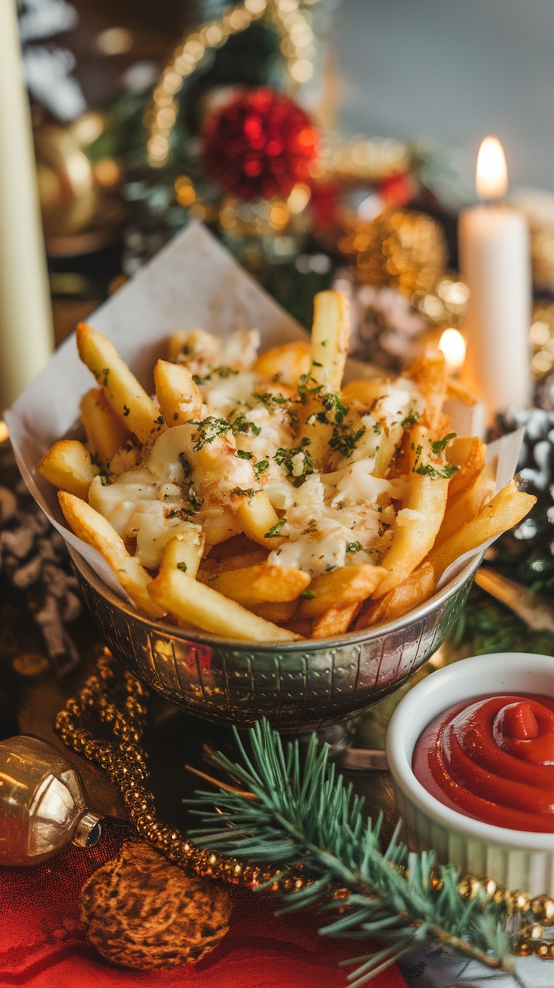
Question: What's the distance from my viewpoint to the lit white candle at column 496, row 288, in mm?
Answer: 665 mm

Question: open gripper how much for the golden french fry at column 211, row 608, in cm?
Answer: 1.2 cm

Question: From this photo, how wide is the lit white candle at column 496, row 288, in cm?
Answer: 3.0 cm

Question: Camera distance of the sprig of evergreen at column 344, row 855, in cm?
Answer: 40.4 cm

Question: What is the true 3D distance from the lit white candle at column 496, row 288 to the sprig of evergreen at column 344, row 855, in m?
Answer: 0.351 m

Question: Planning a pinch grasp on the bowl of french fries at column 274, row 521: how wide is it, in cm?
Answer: 15.5 cm

